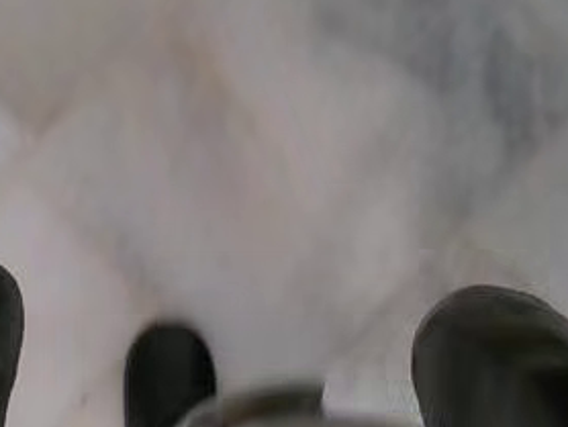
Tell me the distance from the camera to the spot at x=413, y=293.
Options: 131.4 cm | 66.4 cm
66.4 cm
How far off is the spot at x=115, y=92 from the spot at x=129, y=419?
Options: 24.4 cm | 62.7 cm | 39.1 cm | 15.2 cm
24.4 cm
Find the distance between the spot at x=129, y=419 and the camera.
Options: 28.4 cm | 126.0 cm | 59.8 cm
59.8 cm
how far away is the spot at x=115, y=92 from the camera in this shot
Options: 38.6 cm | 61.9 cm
61.9 cm
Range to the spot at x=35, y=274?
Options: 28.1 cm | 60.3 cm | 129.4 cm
60.3 cm
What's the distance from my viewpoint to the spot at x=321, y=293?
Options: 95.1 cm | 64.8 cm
64.8 cm
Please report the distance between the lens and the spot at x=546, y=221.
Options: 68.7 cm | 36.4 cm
68.7 cm
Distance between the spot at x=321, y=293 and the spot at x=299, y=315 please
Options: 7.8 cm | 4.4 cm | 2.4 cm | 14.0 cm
2.4 cm
